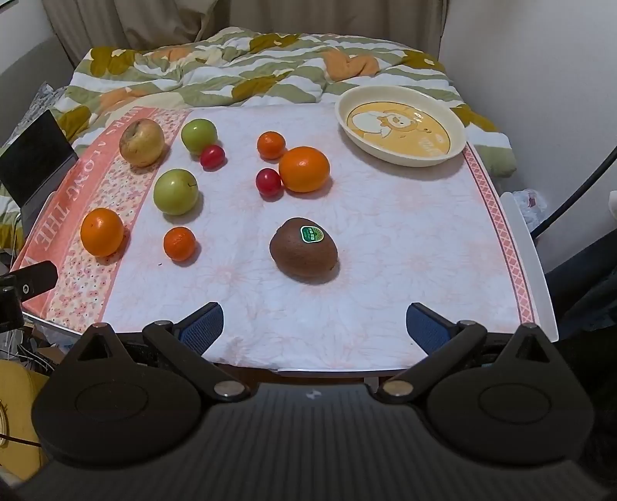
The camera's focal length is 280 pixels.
[request] Is it the case that the surface at (344, 424) is closer to the camera than the surface at (256, 42)? Write 1 for yes and 0 for no.
[reply] 1
[request] Is it the case that the surface at (485, 282) is closer to the camera than the surface at (154, 147)? Write 1 for yes and 0 for no.
[reply] 1
[request] Is it the case that the surface at (378, 29) is closer to the camera than the surface at (285, 76)? Write 1 for yes and 0 for no.
[reply] 0
